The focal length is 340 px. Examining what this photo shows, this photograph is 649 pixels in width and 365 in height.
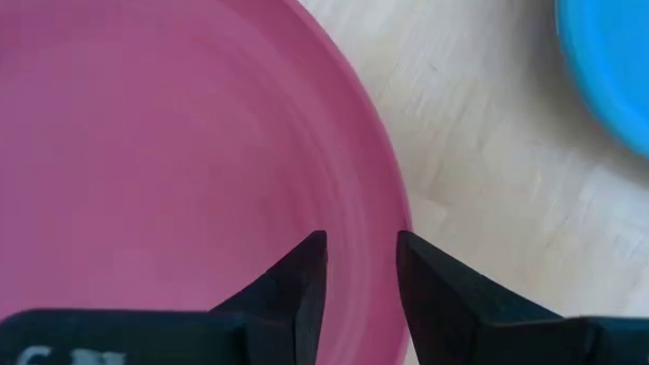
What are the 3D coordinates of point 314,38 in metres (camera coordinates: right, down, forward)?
(-0.004, -0.057, 0.135)

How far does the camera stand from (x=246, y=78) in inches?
5.40

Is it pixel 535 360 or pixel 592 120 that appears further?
pixel 592 120

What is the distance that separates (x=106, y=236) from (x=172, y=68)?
7.6 centimetres

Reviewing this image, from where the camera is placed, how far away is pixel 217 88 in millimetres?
138

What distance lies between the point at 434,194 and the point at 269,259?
0.076 meters

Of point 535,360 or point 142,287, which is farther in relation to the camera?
point 142,287

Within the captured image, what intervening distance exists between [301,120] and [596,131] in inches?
4.85

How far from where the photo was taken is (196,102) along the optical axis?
13.9cm

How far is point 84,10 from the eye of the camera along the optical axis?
13.2 centimetres

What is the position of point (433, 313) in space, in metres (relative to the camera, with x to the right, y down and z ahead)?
(0.024, 0.029, 0.075)

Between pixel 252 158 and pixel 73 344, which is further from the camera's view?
pixel 252 158

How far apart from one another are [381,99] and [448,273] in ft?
0.269

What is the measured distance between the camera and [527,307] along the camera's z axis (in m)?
0.060

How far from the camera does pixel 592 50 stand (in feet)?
0.382

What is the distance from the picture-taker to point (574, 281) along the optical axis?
0.489 feet

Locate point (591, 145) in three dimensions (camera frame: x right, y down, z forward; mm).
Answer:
(112, -16, 141)

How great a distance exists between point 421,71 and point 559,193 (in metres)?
0.079

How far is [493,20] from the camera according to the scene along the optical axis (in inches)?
5.27

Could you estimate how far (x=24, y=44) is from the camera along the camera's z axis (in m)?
0.134

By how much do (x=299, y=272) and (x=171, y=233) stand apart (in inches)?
3.60
